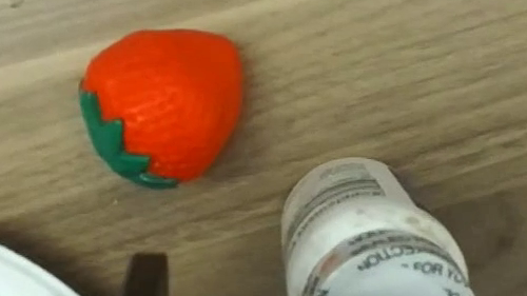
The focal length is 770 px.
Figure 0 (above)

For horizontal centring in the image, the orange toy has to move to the right.
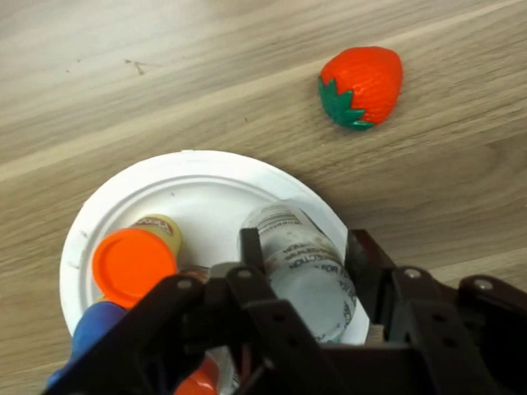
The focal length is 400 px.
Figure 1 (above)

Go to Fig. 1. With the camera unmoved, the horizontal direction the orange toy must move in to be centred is left.
